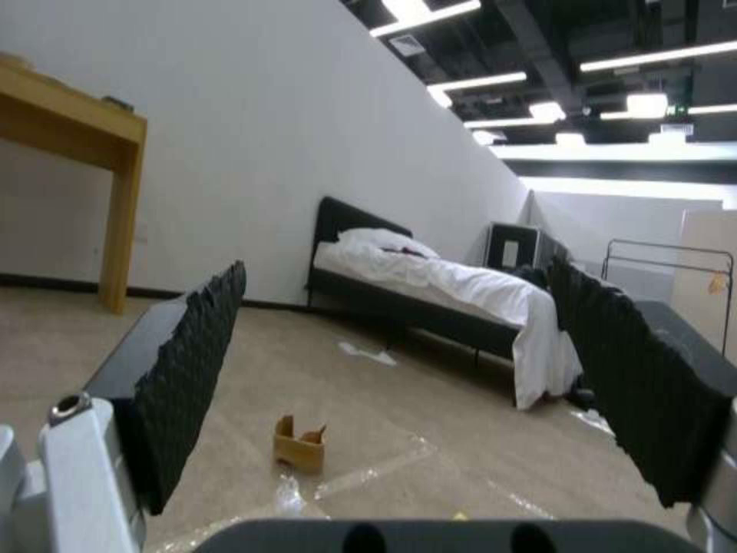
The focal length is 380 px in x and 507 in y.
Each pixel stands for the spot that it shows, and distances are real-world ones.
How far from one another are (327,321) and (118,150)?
1754 mm

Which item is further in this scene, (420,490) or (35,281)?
(35,281)

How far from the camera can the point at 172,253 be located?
2.481 m

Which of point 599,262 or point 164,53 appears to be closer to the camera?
point 164,53

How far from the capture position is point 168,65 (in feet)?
7.758

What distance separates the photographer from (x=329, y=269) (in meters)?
3.195

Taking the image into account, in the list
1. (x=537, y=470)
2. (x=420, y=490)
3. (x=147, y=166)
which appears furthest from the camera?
(x=147, y=166)

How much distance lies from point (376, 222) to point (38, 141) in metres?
2.624

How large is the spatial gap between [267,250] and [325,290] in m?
0.552

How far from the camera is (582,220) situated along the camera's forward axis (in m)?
6.110

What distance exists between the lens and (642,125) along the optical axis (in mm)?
6930

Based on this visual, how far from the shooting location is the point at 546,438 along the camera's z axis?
5.595 ft

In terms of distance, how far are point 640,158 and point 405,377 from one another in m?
7.039

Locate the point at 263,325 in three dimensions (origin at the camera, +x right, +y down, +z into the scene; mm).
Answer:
(-726, 247, 2521)

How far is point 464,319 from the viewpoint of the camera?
236.3cm

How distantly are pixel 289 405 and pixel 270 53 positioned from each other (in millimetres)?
2278

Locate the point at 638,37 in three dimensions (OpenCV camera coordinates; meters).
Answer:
(3.900, -2.621, 5.449)

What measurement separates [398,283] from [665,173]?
6456 mm

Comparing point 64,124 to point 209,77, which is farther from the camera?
point 209,77

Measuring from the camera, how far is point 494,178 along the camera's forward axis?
5.826 meters

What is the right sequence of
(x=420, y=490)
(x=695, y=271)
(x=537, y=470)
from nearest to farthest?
(x=420, y=490) < (x=537, y=470) < (x=695, y=271)

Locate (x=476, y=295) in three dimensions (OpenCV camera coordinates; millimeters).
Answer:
(648, 87, 2304)

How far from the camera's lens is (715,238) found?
184.62 inches
